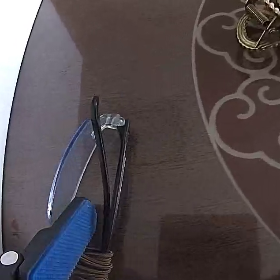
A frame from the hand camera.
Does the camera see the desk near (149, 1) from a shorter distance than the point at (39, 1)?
yes
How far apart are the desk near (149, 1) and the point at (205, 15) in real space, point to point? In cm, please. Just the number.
4.1
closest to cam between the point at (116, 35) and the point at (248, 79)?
point at (248, 79)
